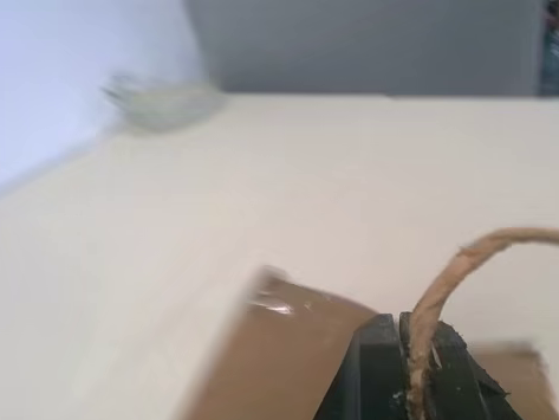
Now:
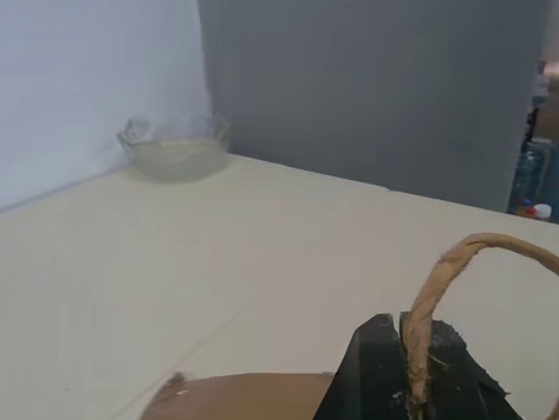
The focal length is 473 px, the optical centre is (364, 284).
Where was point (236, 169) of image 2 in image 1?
[233, 107]
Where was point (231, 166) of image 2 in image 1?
[226, 105]
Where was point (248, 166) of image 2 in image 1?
[244, 101]
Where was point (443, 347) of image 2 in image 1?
on the gripper
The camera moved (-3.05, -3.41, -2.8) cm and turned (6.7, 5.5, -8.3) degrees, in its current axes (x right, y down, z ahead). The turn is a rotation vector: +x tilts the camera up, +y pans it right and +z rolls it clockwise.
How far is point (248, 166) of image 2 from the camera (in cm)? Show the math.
Same point in image 1: (244, 101)
Lens distortion: small
With the camera's turn undone = (244, 101) rotated by (-6.7, -5.5, 8.3) degrees = (224, 140)
Disparity in y = 140 - 166 = -26 px
Pixels from centre = 140 - 284 = -144 px
Depth = (focal length * move down - pixels from centre * move ahead) / disparity = (473 * (-3.41) - (-144) * (-2.8)) / (-26) = (-1612.93 - 403.2) / (-26) = -2016.13 / (-26) = 77.5 cm
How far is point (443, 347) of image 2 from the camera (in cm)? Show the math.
Same point in image 1: it moves with the camera, so can't triangulate
Depth by eye: about 7.5 cm
